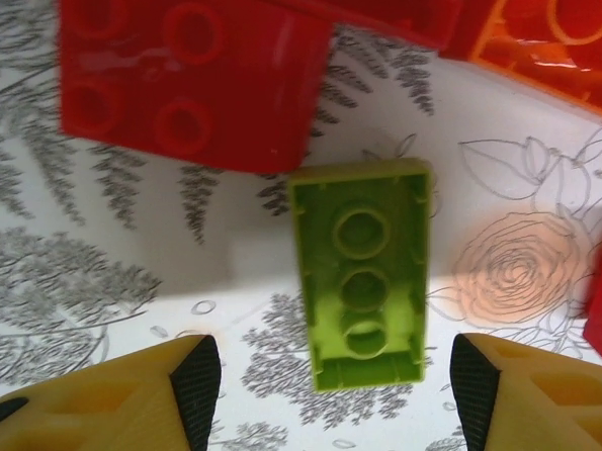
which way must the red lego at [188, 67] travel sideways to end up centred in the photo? right
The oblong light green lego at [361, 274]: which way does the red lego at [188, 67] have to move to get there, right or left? right
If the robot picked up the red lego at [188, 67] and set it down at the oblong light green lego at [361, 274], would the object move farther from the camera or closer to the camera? farther
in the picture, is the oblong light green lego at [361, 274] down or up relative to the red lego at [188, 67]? down
